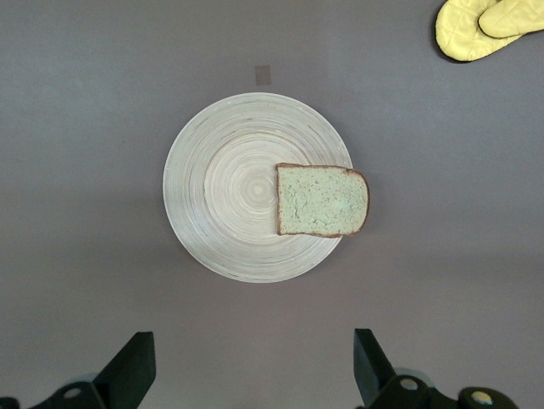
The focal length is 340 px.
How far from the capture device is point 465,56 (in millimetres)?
501

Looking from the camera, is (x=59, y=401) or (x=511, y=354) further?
(x=511, y=354)

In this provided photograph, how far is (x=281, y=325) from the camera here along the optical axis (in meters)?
0.608

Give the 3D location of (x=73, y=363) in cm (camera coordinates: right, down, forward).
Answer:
(-37.6, 30.0, 63.4)

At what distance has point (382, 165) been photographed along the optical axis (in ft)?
1.809

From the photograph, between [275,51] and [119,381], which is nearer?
[119,381]

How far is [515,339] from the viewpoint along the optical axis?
596 mm

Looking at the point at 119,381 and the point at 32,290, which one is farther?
the point at 32,290

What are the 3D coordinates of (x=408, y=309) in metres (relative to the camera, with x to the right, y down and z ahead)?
(0.243, 0.187, 0.593)

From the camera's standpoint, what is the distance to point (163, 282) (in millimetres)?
601

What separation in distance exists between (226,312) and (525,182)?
21.89 inches

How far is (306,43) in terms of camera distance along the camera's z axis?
0.522 m

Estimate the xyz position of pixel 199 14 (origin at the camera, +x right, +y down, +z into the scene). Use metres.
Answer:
(-0.111, -0.291, 0.519)

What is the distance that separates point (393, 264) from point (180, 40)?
508mm

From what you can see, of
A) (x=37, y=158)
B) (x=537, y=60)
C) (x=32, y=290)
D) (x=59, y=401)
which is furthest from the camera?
(x=32, y=290)

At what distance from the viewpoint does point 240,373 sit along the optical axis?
62.7 centimetres

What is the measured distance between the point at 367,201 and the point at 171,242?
33.7 cm

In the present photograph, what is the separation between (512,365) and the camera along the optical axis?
1.984ft

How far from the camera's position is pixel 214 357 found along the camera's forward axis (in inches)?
24.53

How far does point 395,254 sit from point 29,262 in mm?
648

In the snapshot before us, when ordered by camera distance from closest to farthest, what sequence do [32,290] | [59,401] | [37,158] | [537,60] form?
1. [59,401]
2. [537,60]
3. [37,158]
4. [32,290]

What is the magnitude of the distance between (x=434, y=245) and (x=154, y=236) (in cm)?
48.4

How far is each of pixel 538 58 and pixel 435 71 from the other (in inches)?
6.11
